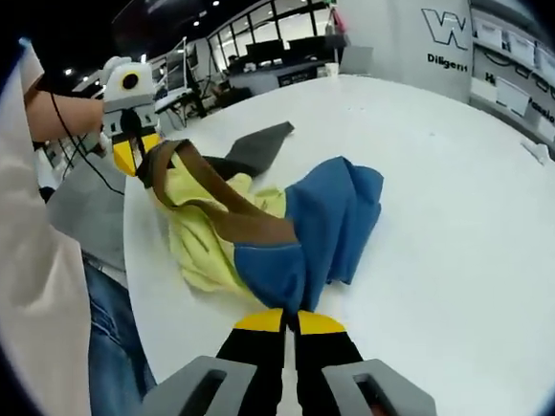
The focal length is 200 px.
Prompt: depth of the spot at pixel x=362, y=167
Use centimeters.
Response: 18.2 centimeters.

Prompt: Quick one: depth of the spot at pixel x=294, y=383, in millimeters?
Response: 110 millimeters.

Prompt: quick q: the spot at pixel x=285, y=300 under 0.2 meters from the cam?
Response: Yep.

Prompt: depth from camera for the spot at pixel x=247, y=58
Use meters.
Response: 2.290 meters.

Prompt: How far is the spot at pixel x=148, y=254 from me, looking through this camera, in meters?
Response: 0.243 meters.

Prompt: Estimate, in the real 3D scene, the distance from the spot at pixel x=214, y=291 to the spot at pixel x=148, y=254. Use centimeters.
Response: 13.7 centimeters.

